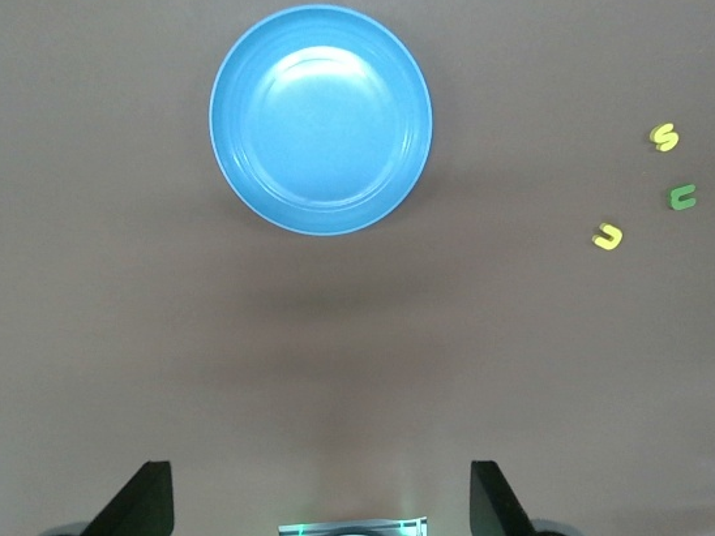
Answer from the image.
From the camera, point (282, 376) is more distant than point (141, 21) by 128 millimeters.
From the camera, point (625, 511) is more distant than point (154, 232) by 151 millimeters.
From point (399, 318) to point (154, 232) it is 268 millimeters.
